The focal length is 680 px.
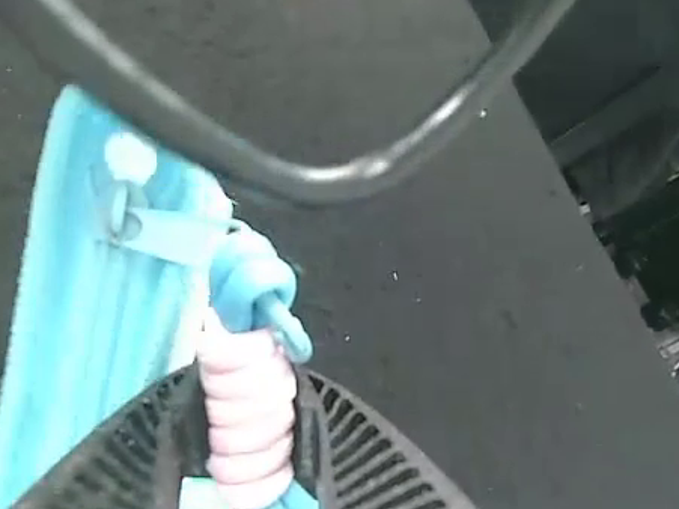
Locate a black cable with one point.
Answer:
(271, 161)

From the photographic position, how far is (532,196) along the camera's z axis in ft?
1.712

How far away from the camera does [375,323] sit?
1.313 ft

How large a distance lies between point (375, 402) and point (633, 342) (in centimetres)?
23.3

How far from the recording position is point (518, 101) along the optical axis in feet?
1.843

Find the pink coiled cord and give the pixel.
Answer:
[249,426]

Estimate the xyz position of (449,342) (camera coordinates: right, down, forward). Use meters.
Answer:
(0.067, 0.054, 0.422)

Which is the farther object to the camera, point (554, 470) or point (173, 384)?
point (554, 470)

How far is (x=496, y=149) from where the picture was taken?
1.716ft

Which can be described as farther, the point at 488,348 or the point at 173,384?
the point at 488,348

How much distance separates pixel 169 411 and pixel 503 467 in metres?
0.333

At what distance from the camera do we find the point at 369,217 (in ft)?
1.416

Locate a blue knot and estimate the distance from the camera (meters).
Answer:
[256, 288], 0.113 meters

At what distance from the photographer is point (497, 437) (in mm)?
411

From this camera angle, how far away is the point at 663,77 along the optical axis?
2.382 ft

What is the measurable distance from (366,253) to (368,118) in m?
0.104

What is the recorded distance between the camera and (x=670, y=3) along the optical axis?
0.689 metres

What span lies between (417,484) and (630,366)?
1.464ft

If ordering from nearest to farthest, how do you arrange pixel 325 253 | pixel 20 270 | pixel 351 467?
1. pixel 351 467
2. pixel 20 270
3. pixel 325 253

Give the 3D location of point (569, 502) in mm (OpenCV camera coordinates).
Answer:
(138, 149, 419)
